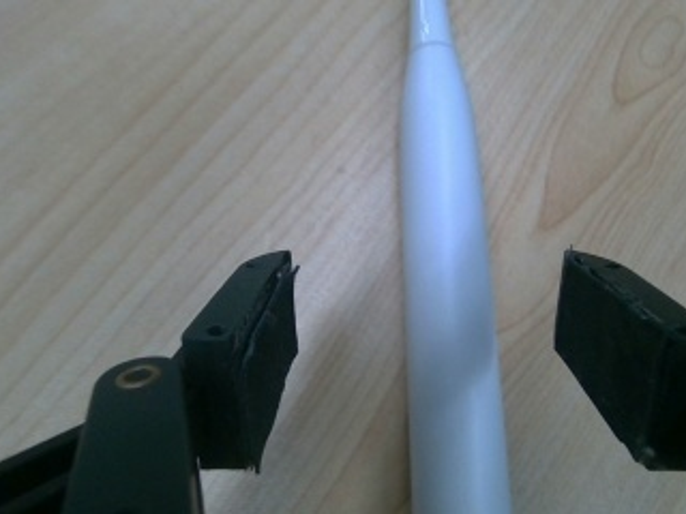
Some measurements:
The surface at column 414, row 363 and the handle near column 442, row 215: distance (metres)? 0.04 m.
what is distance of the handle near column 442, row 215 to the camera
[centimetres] 13 cm.
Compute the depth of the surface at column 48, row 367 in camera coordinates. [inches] 6 in.
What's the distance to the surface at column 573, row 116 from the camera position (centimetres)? 16 cm.
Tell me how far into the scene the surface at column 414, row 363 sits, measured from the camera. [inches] 5 in.
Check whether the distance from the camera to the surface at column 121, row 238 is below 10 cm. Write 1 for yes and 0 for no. 0
